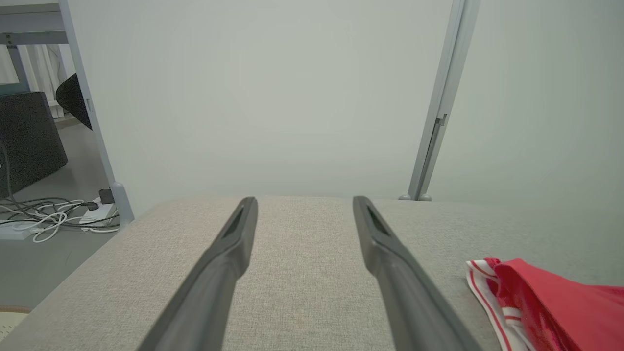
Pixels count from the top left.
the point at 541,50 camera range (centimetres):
63
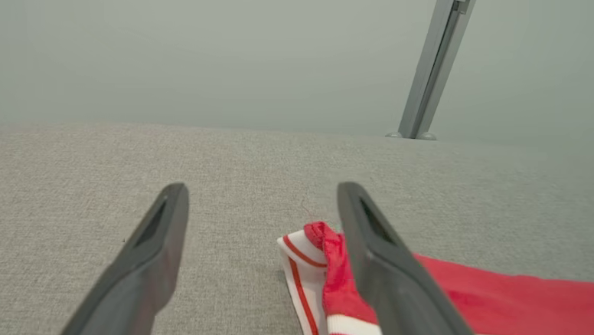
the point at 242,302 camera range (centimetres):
21
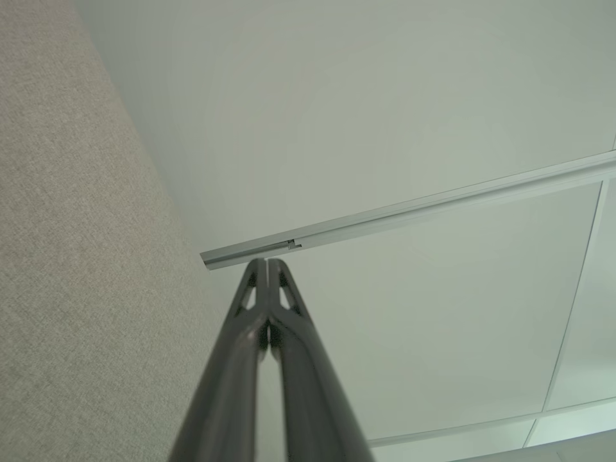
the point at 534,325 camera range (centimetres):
108
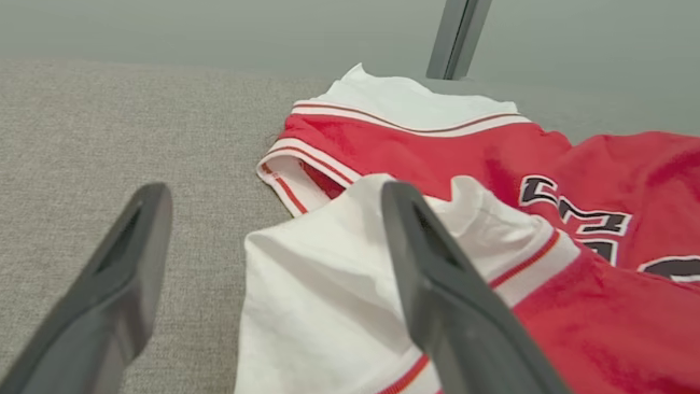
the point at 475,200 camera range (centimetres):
20
